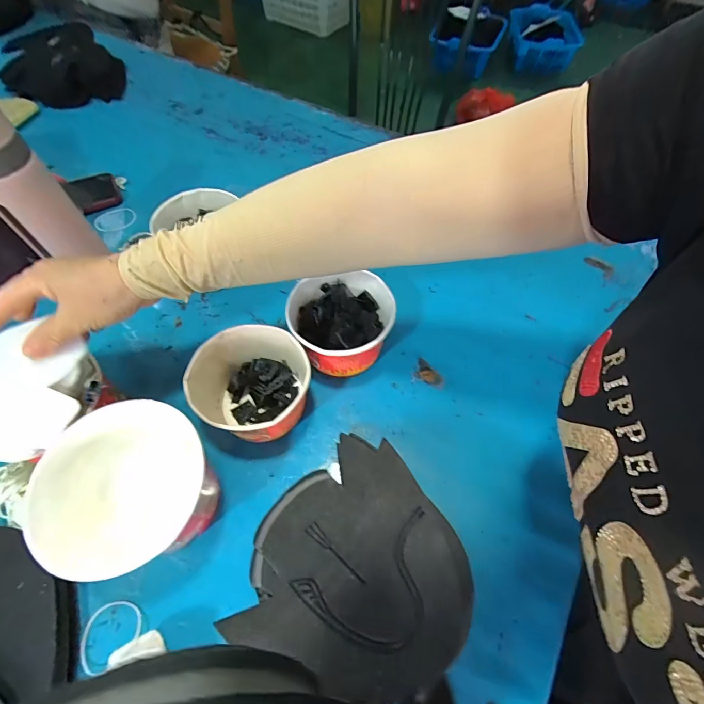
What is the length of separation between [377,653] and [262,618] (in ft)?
0.32

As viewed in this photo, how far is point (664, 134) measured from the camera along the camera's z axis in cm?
17.2

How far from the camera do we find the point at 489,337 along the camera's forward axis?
49.9 cm

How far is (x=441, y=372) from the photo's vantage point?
46.7 centimetres

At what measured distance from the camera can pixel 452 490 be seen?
0.39 m

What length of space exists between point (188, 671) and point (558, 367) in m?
0.48

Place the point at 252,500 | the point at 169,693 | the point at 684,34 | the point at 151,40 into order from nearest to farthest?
1. the point at 169,693
2. the point at 684,34
3. the point at 252,500
4. the point at 151,40

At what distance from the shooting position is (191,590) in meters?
0.34

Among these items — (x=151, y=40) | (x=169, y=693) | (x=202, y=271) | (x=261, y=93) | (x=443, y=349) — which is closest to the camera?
(x=169, y=693)

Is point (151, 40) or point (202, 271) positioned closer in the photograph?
point (202, 271)

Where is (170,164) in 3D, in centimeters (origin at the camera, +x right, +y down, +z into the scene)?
(-32.5, -33.5, 65.7)

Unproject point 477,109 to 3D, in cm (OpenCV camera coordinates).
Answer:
(61.4, -118.6, 179.2)

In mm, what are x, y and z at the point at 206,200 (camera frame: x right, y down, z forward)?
(-200, -209, 506)

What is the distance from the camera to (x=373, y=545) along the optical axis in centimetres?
33.2

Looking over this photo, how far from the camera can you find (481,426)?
0.43 m

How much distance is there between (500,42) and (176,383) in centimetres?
251.2

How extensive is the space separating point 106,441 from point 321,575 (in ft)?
0.72

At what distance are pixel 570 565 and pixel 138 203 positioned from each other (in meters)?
0.76

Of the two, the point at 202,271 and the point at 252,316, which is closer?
the point at 202,271

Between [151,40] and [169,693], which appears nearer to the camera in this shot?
[169,693]

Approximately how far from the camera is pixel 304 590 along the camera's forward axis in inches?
12.33

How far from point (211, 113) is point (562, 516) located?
0.89m

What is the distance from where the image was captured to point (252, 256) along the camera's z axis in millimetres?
285
